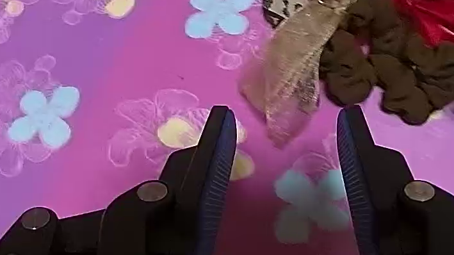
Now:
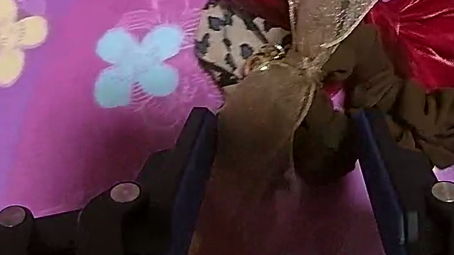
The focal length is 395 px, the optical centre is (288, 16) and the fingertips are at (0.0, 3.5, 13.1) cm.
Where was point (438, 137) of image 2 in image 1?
[434, 78]
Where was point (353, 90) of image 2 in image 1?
[372, 40]
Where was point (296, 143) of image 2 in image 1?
[322, 60]
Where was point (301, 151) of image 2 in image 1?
[326, 66]
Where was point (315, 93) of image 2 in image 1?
[339, 25]
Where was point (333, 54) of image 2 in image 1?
[355, 2]
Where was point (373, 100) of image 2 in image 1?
[386, 45]
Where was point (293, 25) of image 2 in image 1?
out of view
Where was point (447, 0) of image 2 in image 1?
out of view
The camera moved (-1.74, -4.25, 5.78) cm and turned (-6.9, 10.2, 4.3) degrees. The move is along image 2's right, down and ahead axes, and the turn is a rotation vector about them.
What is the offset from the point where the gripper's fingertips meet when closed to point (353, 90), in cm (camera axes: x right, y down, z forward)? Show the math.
Same point in image 1: (372, 40)
Lens distortion: small
Without the rotation = (372, 40) rotated by (6.9, -10.2, -4.3) degrees = (300, -11)
Parallax in y = -11 - 90 = -101 px
Pixels from centre = -11 - 16 = -27 px
Depth = (focal length × move down - pixels from centre × move ahead) / parallax = (395 × (-4.25) - (-27) × 5.78) / (-101) = (-1678.75 - (-156.06)) / (-101) = -1522.69 / (-101) = 15.1 cm
Right of the camera = (x - centre x) × depth / focal length = (353 - 288) × 15.1 / 395 = 2.5 cm
Down from the camera = (y - centre y) × depth / focal length = (90 - 16) × 15.1 / 395 = 2.8 cm
Offset = (right, down, depth) - fingertips = (2.5, 2.8, 15.1) - (0.0, 3.5, 13.1) = (2.5, -0.7, 2.0) cm
If I closed now, would that point be between the fingertips? no
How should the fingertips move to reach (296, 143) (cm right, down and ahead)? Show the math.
Same point in image 1: (322, 60)
Lens distortion: small
Without the rotation = (322, 60) rotated by (6.9, -10.2, -4.3) degrees = (253, 12)
Parallax in y = 12 - 143 = -131 px
Pixels from centre = 12 - 16 = -4 px
Depth = (focal length × move down - pixels from centre × move ahead) / parallax = (395 × (-4.25) - (-4) × 5.78) / (-131) = (-1678.75 - (-23.12)) / (-131) = -1655.63 / (-131) = 12.6 cm
Right of the camera ≈ 0.3 cm
Down from the camera ≈ 4.3 cm
Offset = (right, down, depth) - fingertips = (0.3, 4.3, 12.6) - (0.0, 3.5, 13.1) = (0.3, 0.8, -0.5) cm
If I closed now, would that point be between the fingertips? yes
